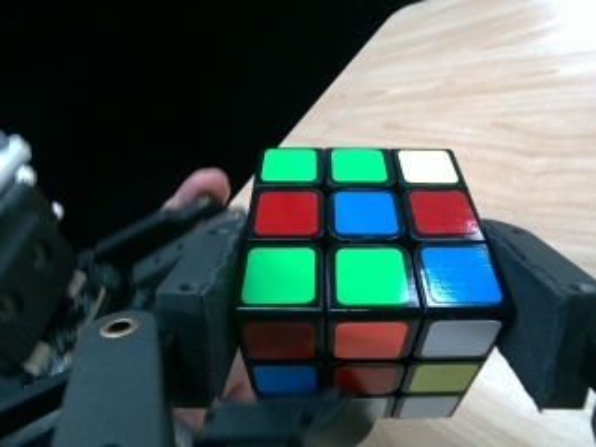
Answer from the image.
Relative to the camera, point column 269, row 336 sits at a depth of 79 mm.
The camera is separated from point column 216, row 187 by 172 mm.
By my estimate, point column 291, row 103 is 1179 mm from the camera.
The camera sees point column 90, row 371 at a depth of 56 mm.
Weighing point column 302, row 257 against point column 352, row 142 for camera distance, the nearer is point column 302, row 257.
Point column 559, row 289 appears at a camera distance of 64 mm.
